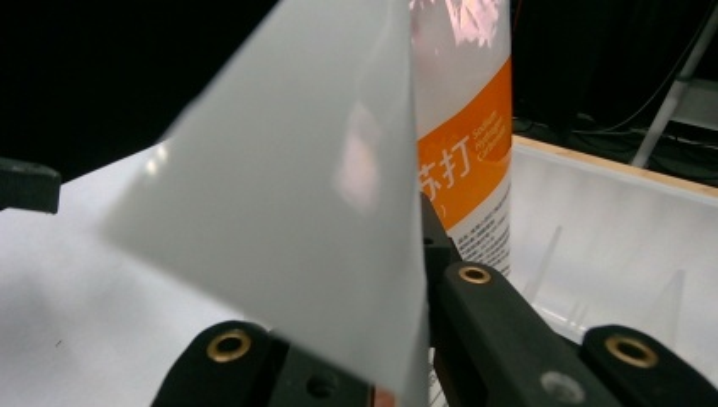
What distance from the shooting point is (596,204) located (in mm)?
164

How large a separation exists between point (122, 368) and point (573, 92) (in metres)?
1.555

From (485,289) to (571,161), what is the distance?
0.133 metres

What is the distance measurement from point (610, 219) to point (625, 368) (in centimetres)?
13.5

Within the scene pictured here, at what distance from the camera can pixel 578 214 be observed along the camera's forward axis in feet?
0.558

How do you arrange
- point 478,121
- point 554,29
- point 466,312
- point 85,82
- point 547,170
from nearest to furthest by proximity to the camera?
point 466,312 < point 478,121 < point 547,170 < point 85,82 < point 554,29

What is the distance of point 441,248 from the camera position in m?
0.082

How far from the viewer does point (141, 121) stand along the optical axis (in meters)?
0.920

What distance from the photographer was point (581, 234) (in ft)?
0.563

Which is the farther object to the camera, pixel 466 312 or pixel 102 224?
pixel 102 224

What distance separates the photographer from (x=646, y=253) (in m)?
0.159

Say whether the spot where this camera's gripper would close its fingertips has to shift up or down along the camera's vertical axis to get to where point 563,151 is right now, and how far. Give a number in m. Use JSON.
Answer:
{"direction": "up", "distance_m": 0.060}

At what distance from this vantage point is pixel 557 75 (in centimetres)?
143.4

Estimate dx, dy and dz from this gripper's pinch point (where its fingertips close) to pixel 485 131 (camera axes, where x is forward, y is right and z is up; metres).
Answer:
(0.001, 0.030, 0.029)

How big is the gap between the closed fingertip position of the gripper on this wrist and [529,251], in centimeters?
11.1

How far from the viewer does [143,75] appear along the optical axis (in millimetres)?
888

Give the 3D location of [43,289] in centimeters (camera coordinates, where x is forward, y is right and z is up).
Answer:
(24.2, -20.9, -5.7)

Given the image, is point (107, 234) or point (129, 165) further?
point (129, 165)

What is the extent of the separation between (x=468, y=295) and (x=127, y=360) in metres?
0.209

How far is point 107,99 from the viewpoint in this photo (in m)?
0.841

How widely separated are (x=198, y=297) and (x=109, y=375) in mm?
58

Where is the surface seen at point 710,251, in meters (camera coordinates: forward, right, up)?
(0.146, 0.140, -0.019)

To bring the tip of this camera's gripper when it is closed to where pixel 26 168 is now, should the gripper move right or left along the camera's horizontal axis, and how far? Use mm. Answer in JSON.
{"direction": "left", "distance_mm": 176}

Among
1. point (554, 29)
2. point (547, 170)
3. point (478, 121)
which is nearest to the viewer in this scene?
point (478, 121)

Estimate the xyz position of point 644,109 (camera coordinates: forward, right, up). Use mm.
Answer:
(1539, 1206, 395)

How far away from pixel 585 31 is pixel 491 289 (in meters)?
1.530

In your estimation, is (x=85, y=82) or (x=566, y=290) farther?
(x=85, y=82)
